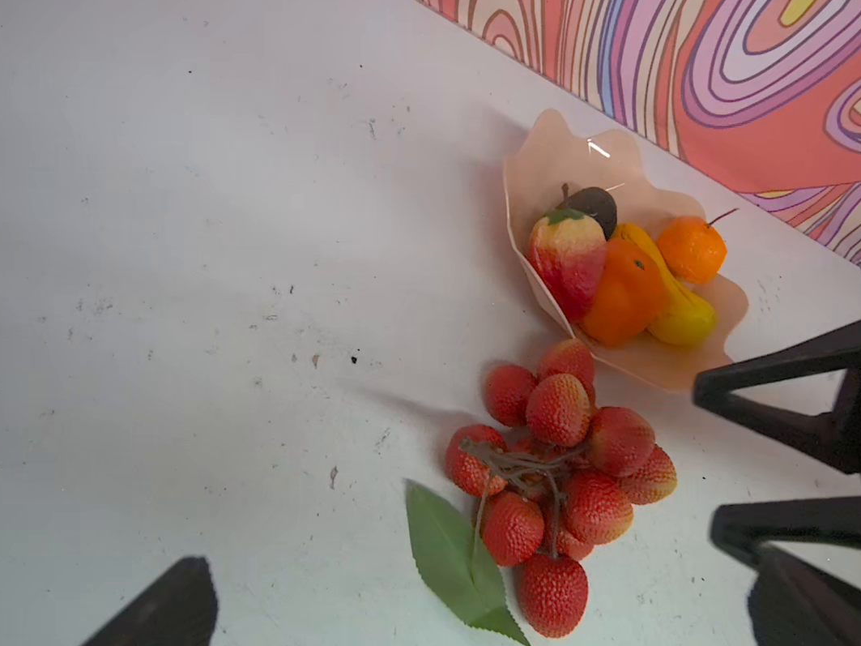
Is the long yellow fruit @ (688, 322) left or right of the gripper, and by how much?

right: 17.8 cm

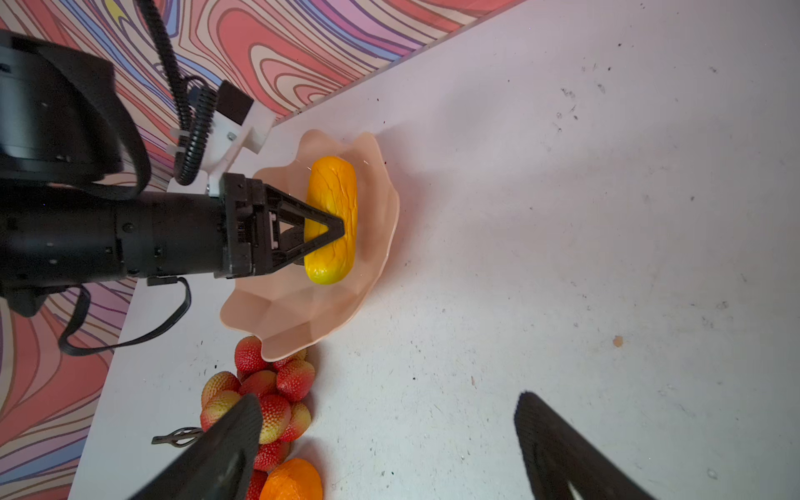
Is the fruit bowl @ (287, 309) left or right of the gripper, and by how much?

left: 11.7 cm

